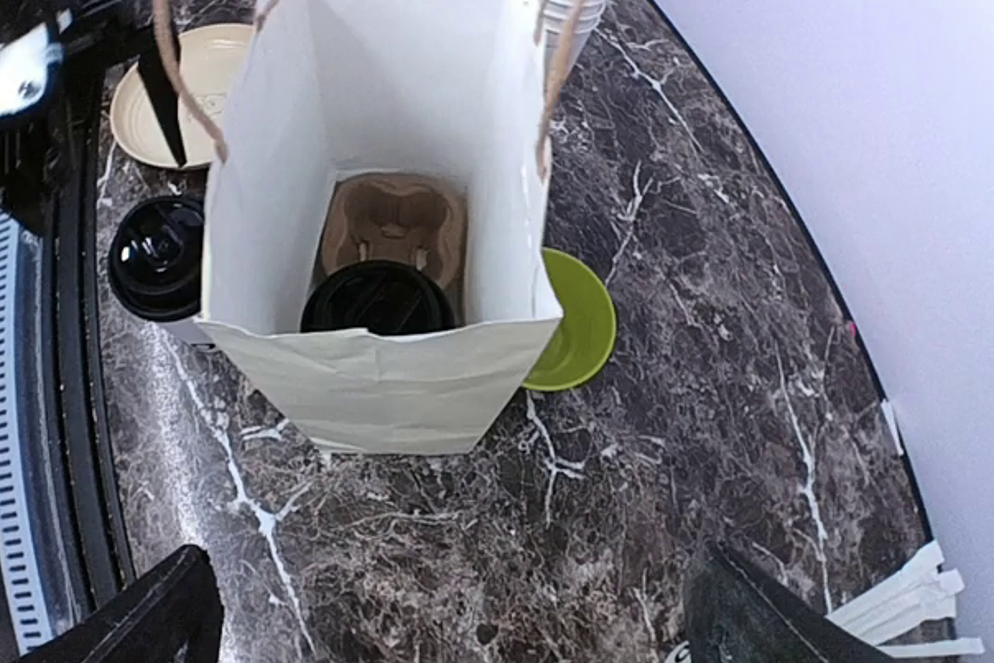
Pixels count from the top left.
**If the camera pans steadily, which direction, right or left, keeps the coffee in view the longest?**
left

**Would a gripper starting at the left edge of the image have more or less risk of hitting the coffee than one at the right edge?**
more

